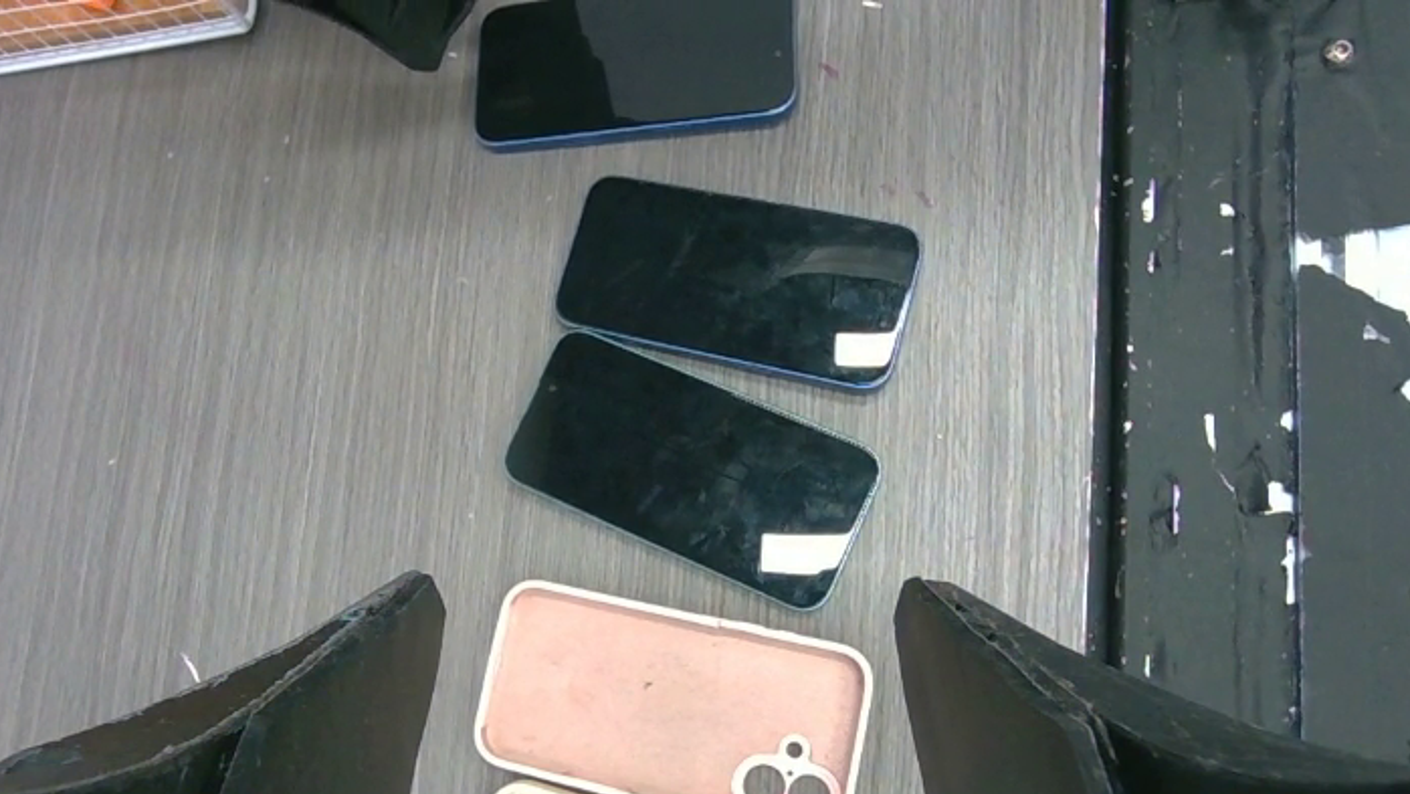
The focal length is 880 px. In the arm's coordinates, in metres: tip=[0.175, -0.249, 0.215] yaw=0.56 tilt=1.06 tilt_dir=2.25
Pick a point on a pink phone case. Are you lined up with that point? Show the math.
Pink phone case: at (677, 712)
Spot straight below the gripper: (789, 621)
Error right in the image ≈ -0.045 m
Error up in the image ≈ -0.036 m
Image right, in the arm's axes = (cos(yaw), sin(yaw)) = (cos(0.56), sin(0.56)) = (0.847, 0.531)
Image up, in the arm's axes = (-sin(yaw), cos(yaw)) = (-0.531, 0.847)
Move = error right × image right + error up × image up = -0.045 × (0.847, 0.531) + (-0.036) × (-0.531, 0.847) = (-0.019, -0.054) m
Target = tip + move = (0.175, -0.249) + (-0.019, -0.054) = (0.156, -0.303) m
Length of the move = √((-0.019)² + (-0.054)²) = 0.057 m
Lined up (within 0.02 m)? 0.057 ≥ 0.02, so no
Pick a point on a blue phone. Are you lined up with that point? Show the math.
Blue phone: at (600, 69)
Spot straight below the gripper: (789, 621)
Error right in the image ≈ -0.079 m
Error up in the image ≈ 0.245 m
Image right, in the arm's axes = (cos(yaw), sin(yaw)) = (cos(0.56), sin(0.56)) = (0.847, 0.531)
Image up, in the arm's axes = (-sin(yaw), cos(yaw)) = (-0.531, 0.847)
Move = error right × image right + error up × image up = -0.079 × (0.847, 0.531) + 0.245 × (-0.531, 0.847) = (-0.197, 0.166) m
Target = tip + move = (0.175, -0.249) + (-0.197, 0.166) = (-0.022, -0.083) m
Length of the move = √((-0.197)² + 0.166²) = 0.258 m
Lined up (within 0.02 m)? 0.258 ≥ 0.02, so no
